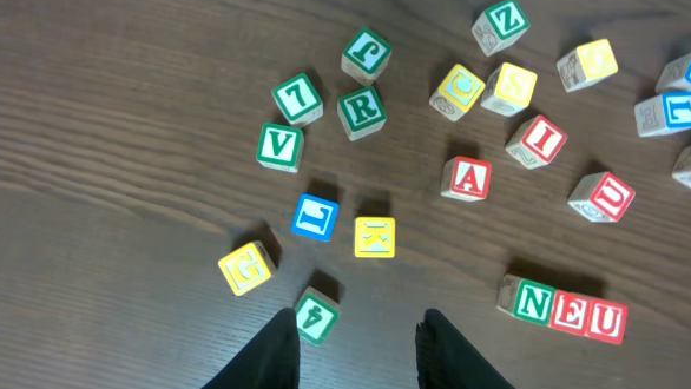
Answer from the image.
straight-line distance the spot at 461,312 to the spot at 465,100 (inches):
6.8
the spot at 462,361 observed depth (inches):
2.6
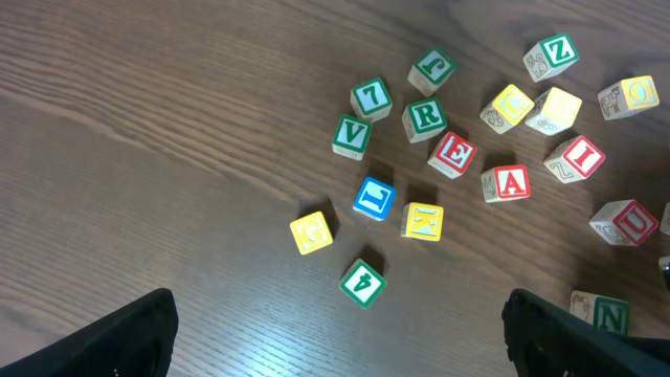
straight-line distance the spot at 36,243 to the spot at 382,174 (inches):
13.5
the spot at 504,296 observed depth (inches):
12.4
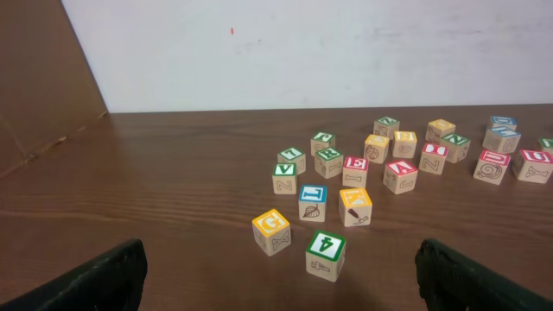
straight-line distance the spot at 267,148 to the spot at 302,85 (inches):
7.3
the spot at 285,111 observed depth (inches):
24.0
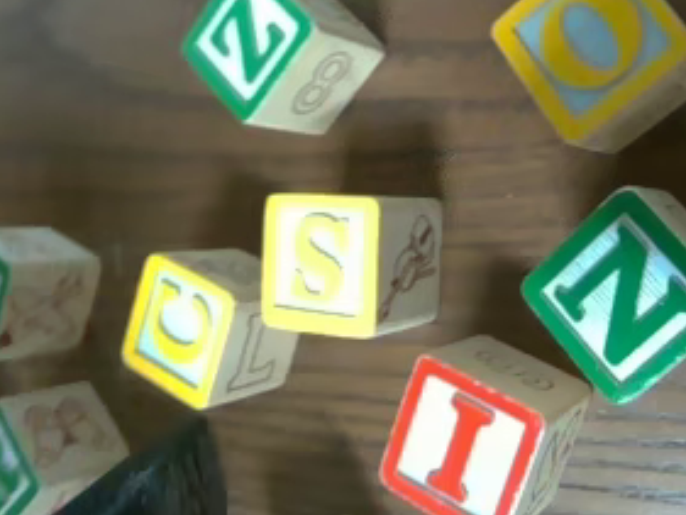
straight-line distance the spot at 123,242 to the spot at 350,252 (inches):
4.2
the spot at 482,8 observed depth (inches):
7.2
